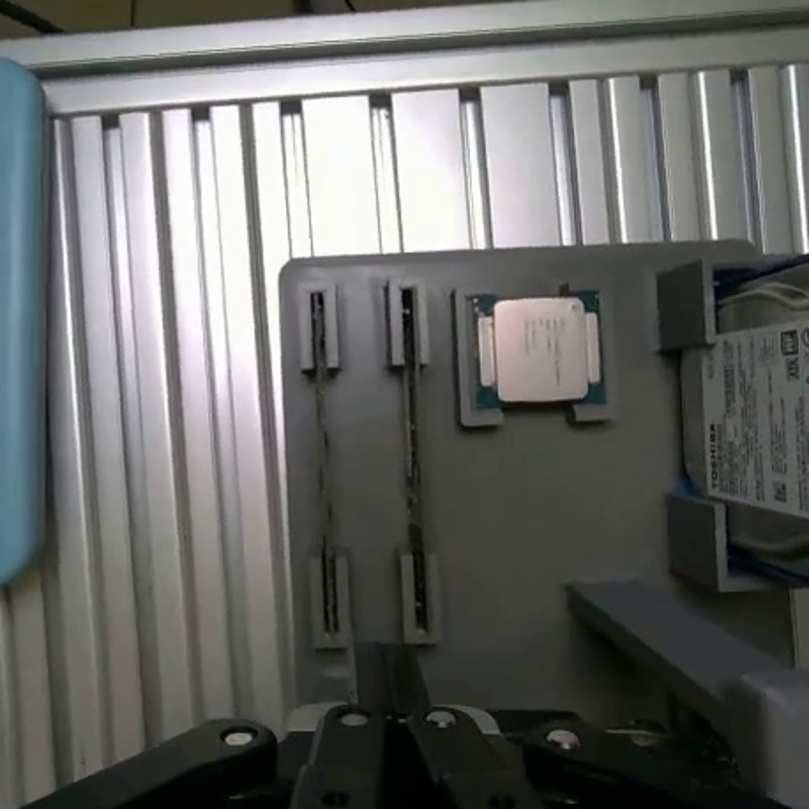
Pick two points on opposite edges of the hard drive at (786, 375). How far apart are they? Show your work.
True span ≈ 10.8 cm
Edge pixels: (786, 258), (786, 578)
Span in pixels = 578 - 258 = 320 px
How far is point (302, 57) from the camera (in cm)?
31.2
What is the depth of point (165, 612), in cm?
30.4
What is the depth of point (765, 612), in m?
0.300
